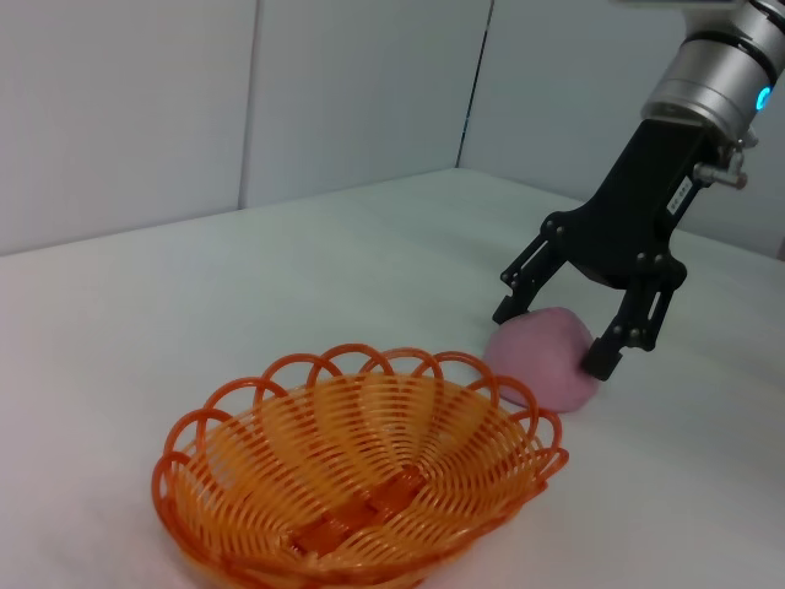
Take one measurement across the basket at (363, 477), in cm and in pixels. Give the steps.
Physical size ≈ 14.5 cm
Edge pixels: (156, 466), (561, 466)
Size in the image = 561 − 156 = 405 px
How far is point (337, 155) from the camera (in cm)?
70.8
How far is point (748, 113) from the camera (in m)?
0.396
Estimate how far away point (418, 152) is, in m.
0.827
